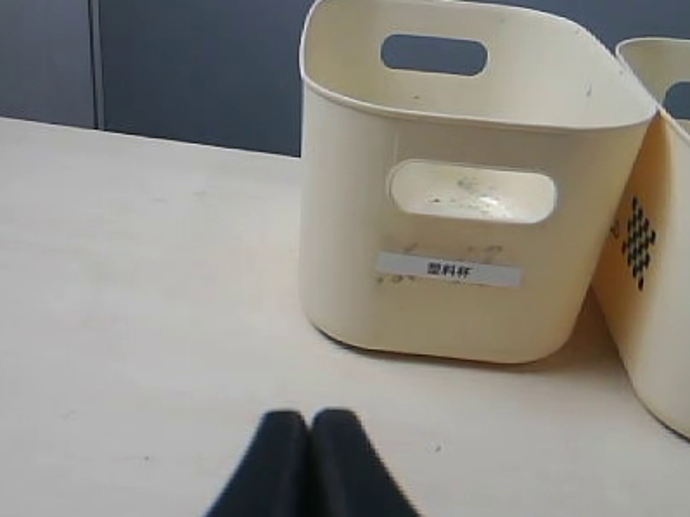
> I want to know how far point (172, 270) is from the camera.
~553 millimeters.
> Pick the nearer of point (509, 384) and point (76, 446).
Point (76, 446).
> Depth estimate for point (575, 476), please.
~429 millimeters.
> Is point (685, 70) farther from the camera than point (457, 379)? Return a boolean.
True
> In this image, is point (682, 453) over 890 millimeters away from the camera? Return a boolean.
False
